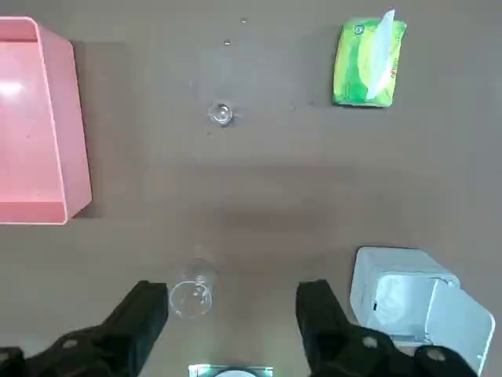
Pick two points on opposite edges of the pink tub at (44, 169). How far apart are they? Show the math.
Physical span ≈ 31.0 cm
Edge pixels: (45, 30), (45, 223)
Span in the image = 223 − 30 = 193 px
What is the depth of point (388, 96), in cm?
51.0
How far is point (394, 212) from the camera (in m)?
0.612
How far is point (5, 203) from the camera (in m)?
0.602
